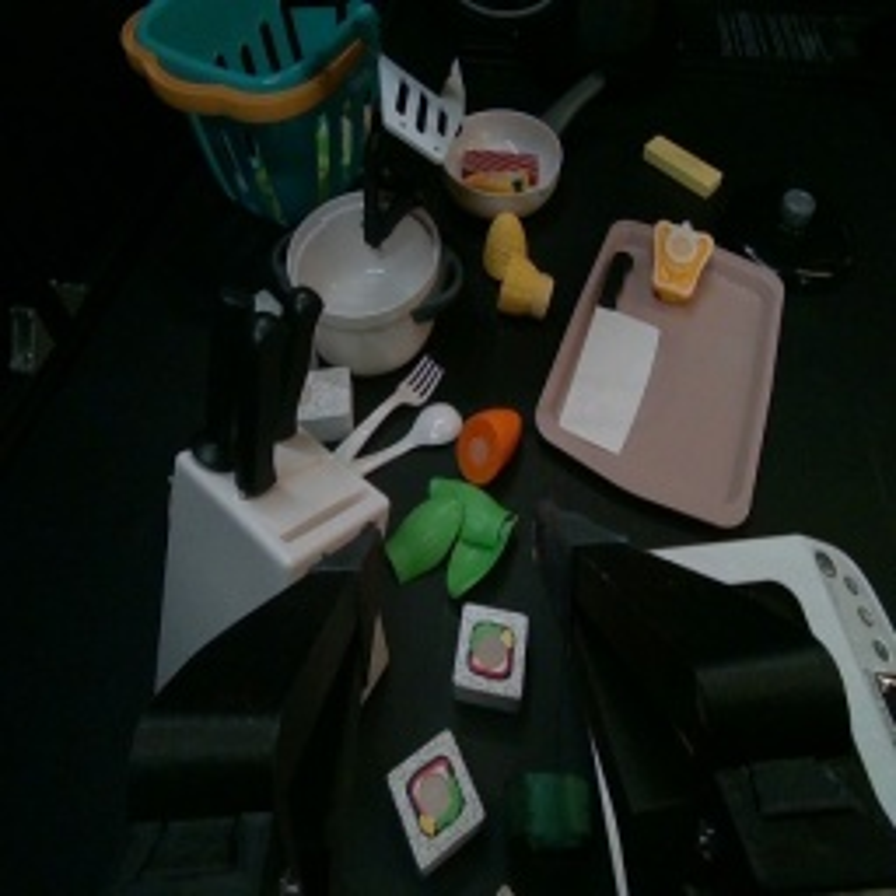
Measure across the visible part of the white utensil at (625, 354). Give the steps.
Real size ≈ 5.6 cm
Opposite edges: (587, 342), (653, 364)
Size in the image = √((653 − 587)² + (364 − 342)²) = 70 px
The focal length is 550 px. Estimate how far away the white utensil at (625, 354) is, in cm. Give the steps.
Depth = focal length × real size / size in the image = 550 × 5.6 / 70 = 44.0 cm
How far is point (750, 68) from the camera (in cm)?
64.2
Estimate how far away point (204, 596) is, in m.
0.258
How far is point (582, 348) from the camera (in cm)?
46.2
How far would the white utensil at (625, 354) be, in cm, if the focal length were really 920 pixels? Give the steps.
Depth = focal length × real size / size in the image = 920 × 5.6 / 70 = 73.6 cm
